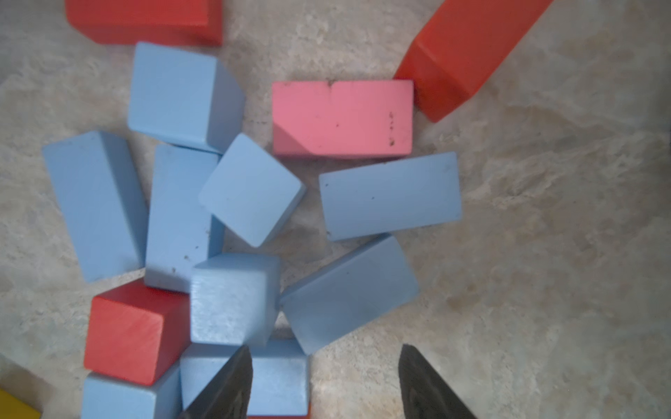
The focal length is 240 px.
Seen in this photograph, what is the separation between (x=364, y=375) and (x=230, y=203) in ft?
0.363

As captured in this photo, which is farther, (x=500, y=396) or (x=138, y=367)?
(x=500, y=396)

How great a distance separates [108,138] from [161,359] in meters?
0.099

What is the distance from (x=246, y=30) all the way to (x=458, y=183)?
0.409 feet

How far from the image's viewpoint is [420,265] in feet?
0.410

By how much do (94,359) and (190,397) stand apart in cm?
4.5

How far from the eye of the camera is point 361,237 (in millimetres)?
124

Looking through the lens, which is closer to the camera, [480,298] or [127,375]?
[127,375]

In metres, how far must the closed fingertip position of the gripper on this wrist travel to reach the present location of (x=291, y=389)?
0.036

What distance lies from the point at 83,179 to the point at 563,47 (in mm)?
240

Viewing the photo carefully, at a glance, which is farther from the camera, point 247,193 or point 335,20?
point 335,20

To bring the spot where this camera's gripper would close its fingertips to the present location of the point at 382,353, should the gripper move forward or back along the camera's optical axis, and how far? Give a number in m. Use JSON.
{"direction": "forward", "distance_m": 0.033}

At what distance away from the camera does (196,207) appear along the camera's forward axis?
0.110 m

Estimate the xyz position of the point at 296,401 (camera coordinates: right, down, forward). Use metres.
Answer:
(-0.014, 0.082, 0.115)

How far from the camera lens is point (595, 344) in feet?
0.414

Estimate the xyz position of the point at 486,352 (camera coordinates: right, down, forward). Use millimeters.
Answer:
(88, 66, 127)

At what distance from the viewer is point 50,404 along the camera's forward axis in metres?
0.133

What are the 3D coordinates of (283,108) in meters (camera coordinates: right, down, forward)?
(-0.019, -0.047, 0.105)

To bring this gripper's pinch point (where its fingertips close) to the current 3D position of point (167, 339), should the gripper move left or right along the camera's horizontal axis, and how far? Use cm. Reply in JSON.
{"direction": "left", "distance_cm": 7.1}

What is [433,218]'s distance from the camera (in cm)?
10.7

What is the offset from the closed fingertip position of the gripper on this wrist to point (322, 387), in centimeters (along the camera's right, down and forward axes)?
(-0.2, 3.5, 3.5)

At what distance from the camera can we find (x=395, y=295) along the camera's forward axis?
0.364 ft

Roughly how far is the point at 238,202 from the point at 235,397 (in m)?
0.062

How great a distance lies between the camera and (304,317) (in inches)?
4.42

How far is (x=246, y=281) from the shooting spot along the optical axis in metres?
0.099
